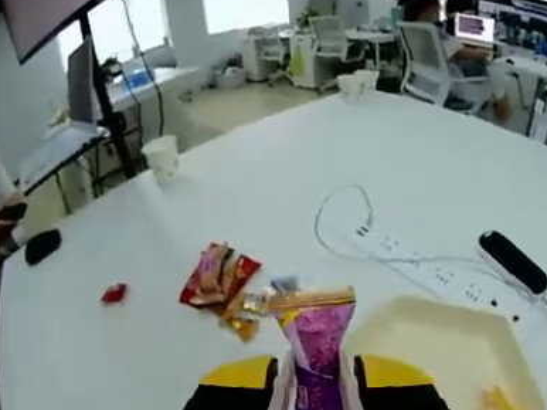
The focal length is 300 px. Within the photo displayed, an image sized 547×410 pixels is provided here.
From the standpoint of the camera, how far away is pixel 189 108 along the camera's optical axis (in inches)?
154.39

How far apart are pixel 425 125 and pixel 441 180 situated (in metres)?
0.268

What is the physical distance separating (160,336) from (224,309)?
0.278ft

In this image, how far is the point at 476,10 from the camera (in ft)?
5.593

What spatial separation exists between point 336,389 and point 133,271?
0.374 meters

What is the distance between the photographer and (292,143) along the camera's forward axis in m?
0.646

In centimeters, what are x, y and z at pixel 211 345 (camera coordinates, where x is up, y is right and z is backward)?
(-14.7, -6.9, -29.1)

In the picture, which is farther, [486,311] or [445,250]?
[445,250]

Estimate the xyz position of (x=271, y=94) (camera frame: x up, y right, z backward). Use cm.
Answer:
(147.5, -5.8, -383.5)

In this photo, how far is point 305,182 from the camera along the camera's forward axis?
513 millimetres

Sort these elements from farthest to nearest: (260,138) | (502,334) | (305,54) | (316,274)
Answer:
(305,54), (260,138), (316,274), (502,334)

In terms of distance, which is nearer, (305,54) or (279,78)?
(305,54)

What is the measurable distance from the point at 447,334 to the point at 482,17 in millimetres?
2694

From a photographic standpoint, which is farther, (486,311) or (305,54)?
(305,54)

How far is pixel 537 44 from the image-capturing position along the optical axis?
9.995ft

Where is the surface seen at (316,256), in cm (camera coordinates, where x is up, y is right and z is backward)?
(-6.4, 5.4, -37.1)

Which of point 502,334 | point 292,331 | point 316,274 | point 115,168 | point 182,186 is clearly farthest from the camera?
point 115,168

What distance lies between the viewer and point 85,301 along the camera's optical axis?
1.191 feet

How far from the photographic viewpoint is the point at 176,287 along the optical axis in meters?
0.365

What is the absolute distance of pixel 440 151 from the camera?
0.545 m

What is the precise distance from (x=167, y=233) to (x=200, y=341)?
0.211 metres

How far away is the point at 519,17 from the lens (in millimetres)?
3081

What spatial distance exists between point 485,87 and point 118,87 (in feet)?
8.904
